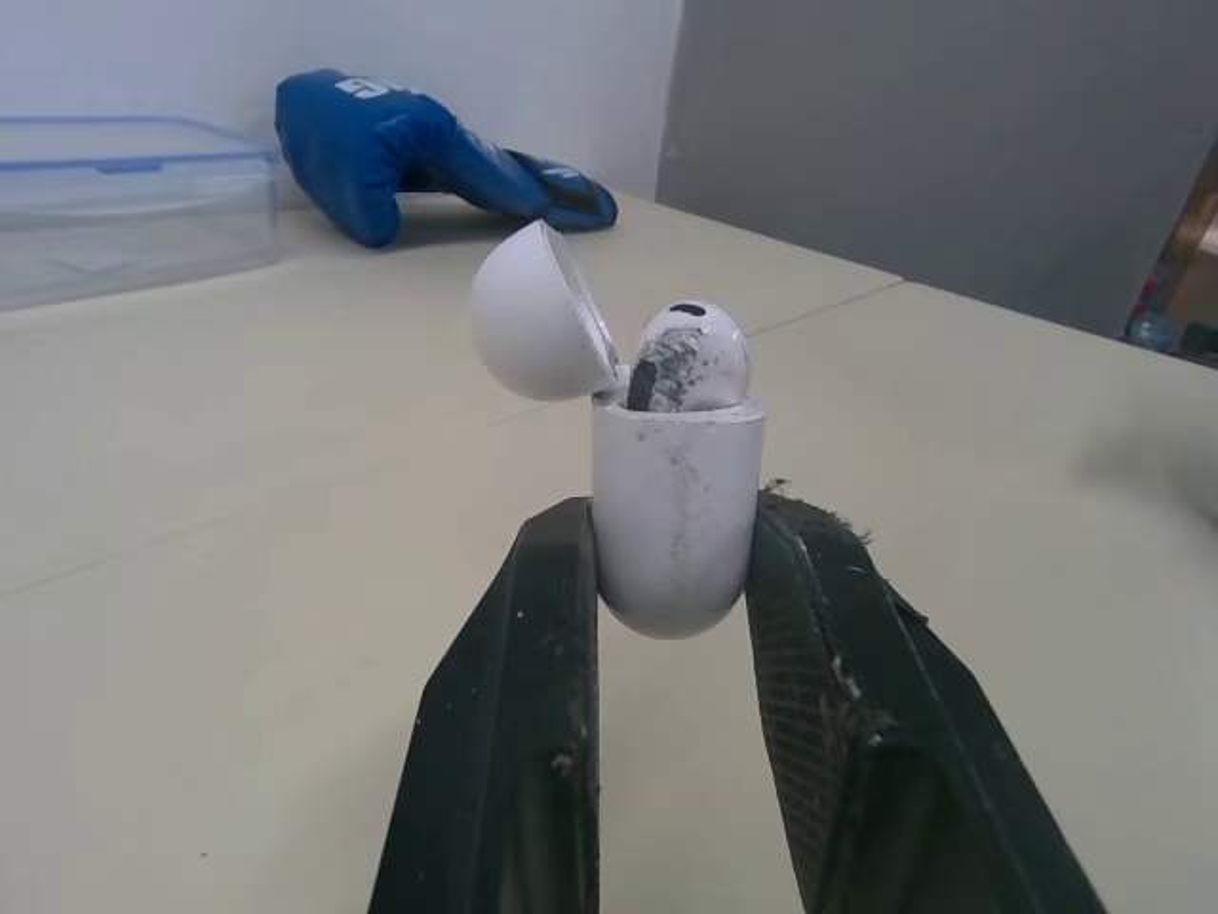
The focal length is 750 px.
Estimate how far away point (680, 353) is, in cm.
8.3
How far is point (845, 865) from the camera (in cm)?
6.4
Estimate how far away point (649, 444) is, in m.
0.079
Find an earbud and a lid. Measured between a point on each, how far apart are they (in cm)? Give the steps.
Earbud: at (691, 362), depth ≈ 8.3 cm
Lid: at (539, 328), depth ≈ 8.2 cm
Difference across the image ≈ 1.7 cm
Depth difference = 8.3 - 8.2 = 0.1 cm
Straight-line distance = √(difference across the image² + depth difference²) = √(1.7² + 0.1²) = 1.7 cm
